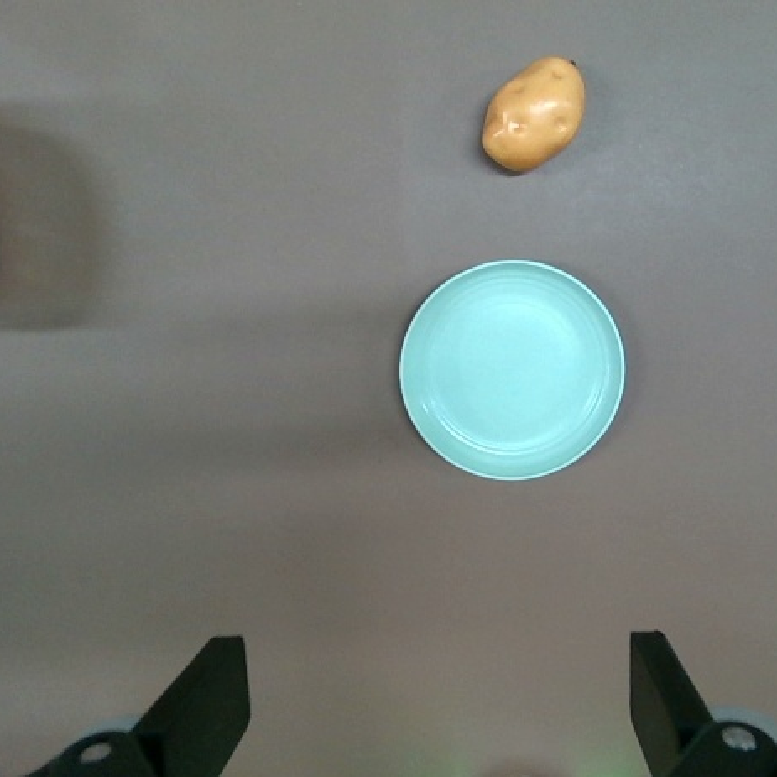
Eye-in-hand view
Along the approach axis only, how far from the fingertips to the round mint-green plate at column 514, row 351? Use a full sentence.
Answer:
The round mint-green plate lies ahead of the gripper tips, along the gripper axis, by 437 mm.
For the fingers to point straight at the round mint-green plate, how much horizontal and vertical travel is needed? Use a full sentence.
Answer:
To line the gripper up with the round mint-green plate, it should move 33 mm to the right and 45 mm up.
